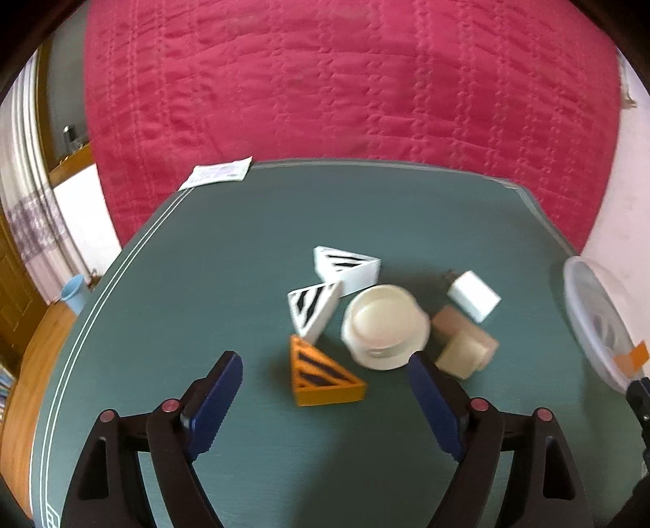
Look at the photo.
depth separation the point at [206, 336] to the point at [230, 296]: 3.2 centimeters
est. distance the point at [336, 388] to the point at [206, 336]: 12.5 centimeters
the point at [227, 242] minus the point at [372, 472] depth: 16.7 centimeters
distance the point at [227, 242] to the point at [452, 435]: 29.7 centimeters
